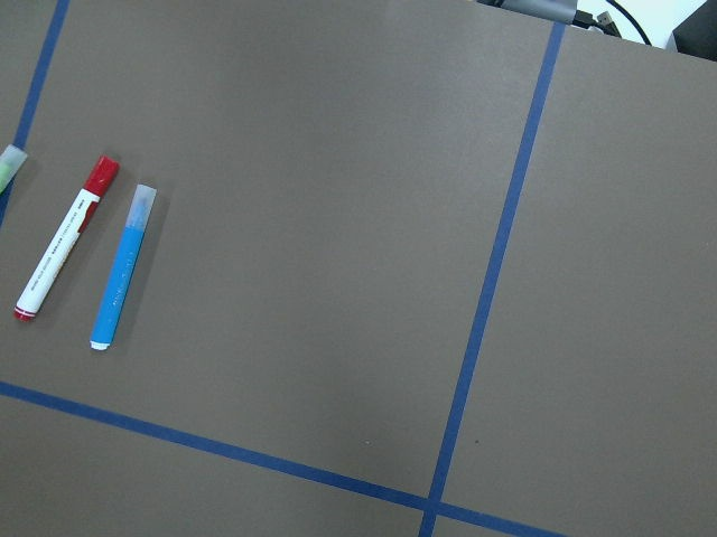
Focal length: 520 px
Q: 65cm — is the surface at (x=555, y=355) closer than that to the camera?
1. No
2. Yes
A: 2
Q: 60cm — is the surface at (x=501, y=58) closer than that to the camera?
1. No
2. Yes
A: 2
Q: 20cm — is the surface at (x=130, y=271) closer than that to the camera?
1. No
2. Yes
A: 1
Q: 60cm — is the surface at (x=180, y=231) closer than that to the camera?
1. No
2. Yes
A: 2
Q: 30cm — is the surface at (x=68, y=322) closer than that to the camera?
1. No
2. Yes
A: 1
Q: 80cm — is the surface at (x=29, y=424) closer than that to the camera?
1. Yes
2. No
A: 1
